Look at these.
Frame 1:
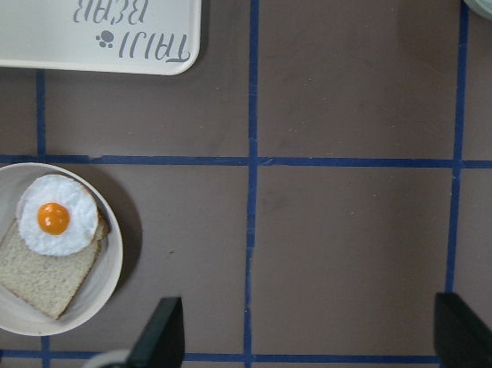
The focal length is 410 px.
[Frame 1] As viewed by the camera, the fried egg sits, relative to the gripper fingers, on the left.
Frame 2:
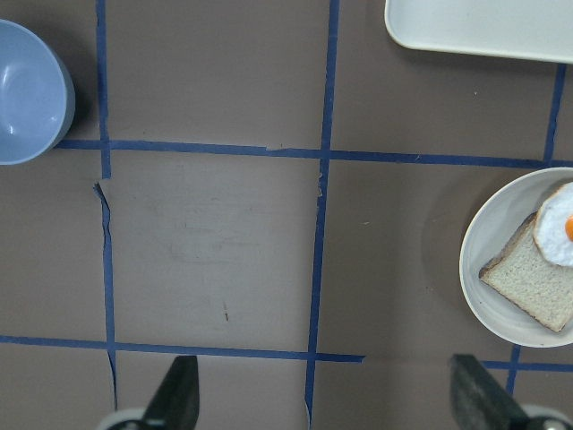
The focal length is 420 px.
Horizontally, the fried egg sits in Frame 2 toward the right.
